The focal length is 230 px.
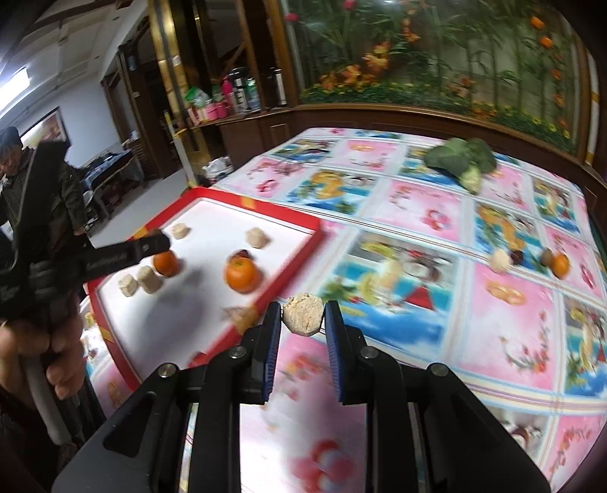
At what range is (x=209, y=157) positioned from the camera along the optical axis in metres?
1.920

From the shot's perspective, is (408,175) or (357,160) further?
(357,160)

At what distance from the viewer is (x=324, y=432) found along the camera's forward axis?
4.91 inches

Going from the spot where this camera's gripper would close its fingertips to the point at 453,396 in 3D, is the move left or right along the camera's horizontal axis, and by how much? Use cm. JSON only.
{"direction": "right", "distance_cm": 4.4}

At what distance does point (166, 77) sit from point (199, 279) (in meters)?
2.352

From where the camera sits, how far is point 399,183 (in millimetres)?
343

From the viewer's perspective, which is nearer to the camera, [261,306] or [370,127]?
[261,306]

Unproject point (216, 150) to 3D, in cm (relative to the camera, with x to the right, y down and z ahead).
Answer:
(-76.6, -90.8, 189.5)

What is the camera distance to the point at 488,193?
11.42 inches

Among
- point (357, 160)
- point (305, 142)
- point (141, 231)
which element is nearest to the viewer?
point (141, 231)

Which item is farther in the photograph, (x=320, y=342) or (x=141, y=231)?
(x=141, y=231)

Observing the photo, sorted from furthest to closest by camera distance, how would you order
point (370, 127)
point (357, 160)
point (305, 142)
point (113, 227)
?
point (113, 227) → point (370, 127) → point (305, 142) → point (357, 160)

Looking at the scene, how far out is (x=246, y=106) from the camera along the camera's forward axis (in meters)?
1.475

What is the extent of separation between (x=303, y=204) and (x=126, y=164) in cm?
367.5

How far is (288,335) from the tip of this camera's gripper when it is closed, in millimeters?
71

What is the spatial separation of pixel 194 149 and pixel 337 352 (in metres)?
2.348

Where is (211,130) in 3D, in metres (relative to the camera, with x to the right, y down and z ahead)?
(-0.786, -1.062, 1.770)

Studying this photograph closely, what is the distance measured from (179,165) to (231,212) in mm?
3767

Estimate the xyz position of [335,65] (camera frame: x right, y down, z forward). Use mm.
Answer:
(199, -1043, 1004)

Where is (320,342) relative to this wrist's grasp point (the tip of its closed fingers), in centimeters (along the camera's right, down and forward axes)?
(1.5, 3.9, 5.1)

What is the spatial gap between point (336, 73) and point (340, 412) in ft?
4.713

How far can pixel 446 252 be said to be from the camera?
0.221 meters

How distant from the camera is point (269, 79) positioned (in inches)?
48.83

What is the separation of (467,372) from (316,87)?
149.1cm

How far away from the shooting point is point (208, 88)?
1596 mm

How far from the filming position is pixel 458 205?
0.279 m

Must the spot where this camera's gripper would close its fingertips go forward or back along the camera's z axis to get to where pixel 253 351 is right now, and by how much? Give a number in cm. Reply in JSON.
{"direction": "back", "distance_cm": 5.3}
